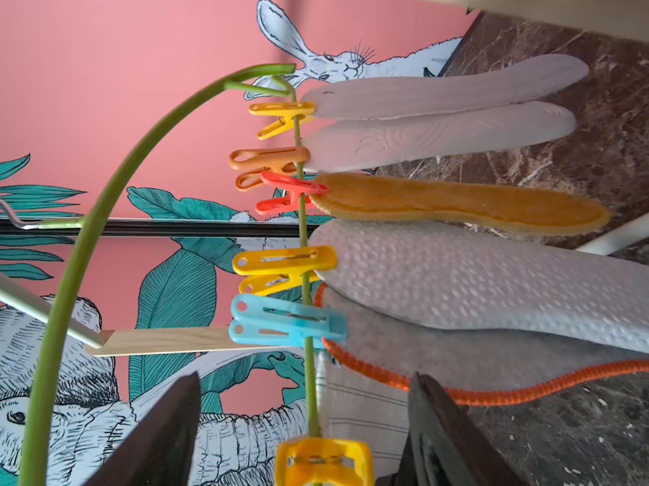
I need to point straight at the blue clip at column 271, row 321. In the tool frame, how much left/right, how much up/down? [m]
Left by 0.014 m, down by 0.024 m
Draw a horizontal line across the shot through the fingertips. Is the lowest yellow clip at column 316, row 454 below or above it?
Below
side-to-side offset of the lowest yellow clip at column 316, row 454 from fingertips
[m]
Right by 0.005 m
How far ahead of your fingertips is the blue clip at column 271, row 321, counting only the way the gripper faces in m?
0.048 m
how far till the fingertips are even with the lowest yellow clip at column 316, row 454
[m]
0.009 m
